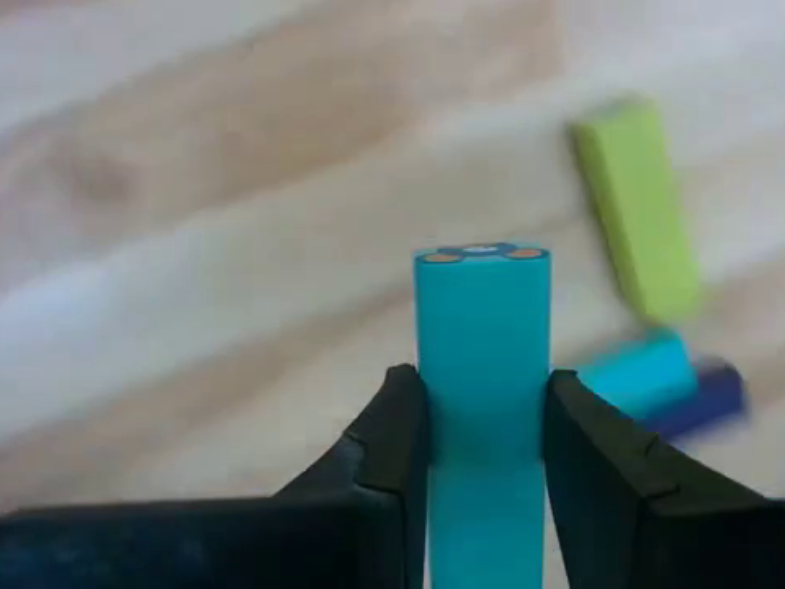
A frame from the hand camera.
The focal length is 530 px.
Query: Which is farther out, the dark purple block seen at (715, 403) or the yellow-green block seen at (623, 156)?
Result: The dark purple block
